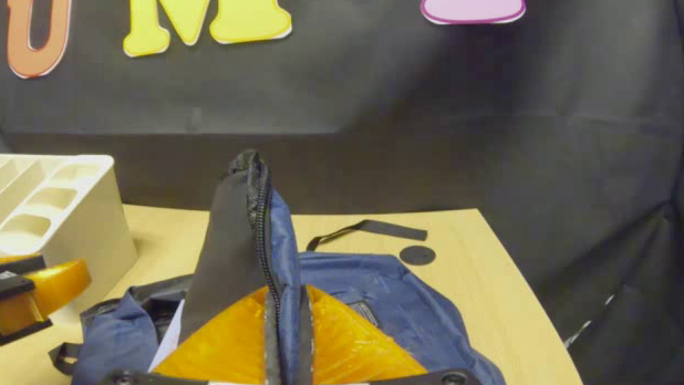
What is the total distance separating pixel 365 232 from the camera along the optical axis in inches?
24.56

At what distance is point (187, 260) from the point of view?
1.747ft

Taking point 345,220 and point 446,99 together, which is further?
point 345,220

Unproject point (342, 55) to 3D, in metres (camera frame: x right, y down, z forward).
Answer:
(0.006, -0.237, 0.524)

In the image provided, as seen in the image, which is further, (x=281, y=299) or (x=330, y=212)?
(x=330, y=212)

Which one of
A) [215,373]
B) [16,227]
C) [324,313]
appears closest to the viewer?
[215,373]

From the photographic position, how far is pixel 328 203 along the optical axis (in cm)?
66.7

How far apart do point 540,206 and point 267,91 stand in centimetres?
53.4

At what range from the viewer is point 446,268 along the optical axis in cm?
51.7

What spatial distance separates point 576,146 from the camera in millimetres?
528

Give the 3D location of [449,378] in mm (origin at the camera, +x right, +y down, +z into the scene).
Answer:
(29, 53, 77)

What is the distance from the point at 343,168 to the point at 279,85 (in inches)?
7.56

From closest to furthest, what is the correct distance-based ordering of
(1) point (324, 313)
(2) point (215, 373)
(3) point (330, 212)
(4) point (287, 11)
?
1. (2) point (215, 373)
2. (1) point (324, 313)
3. (4) point (287, 11)
4. (3) point (330, 212)

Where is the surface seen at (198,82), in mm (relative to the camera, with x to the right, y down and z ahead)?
(-248, -219, 575)

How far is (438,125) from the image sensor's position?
1.863ft

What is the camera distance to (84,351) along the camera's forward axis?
284 millimetres

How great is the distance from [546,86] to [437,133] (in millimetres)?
208

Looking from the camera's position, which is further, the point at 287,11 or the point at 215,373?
the point at 287,11

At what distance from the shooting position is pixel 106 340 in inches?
12.13

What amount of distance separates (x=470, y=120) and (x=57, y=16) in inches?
36.53

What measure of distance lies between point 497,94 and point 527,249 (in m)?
0.332

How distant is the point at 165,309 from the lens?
0.370 m

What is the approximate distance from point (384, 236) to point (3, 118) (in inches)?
41.56
